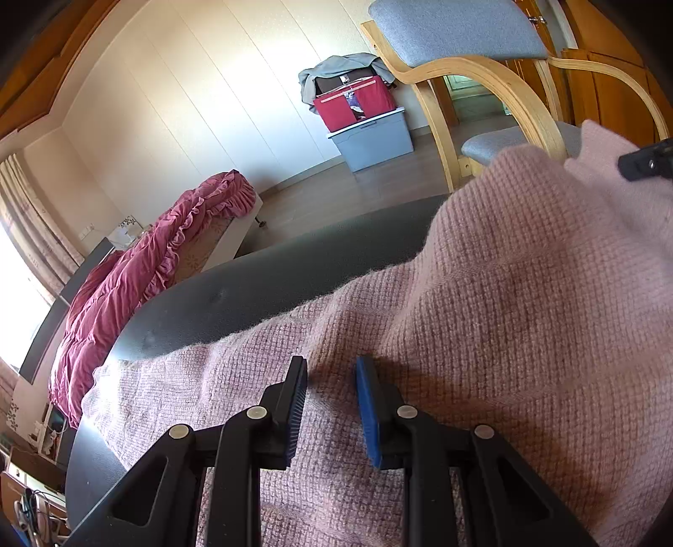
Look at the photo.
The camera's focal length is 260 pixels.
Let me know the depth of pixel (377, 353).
11.3 cm
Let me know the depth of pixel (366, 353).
11.5 cm
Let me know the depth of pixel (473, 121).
155.5 cm
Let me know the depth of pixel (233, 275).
25.1 cm
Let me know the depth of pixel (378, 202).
129.8 cm
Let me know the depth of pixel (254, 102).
160.9 cm
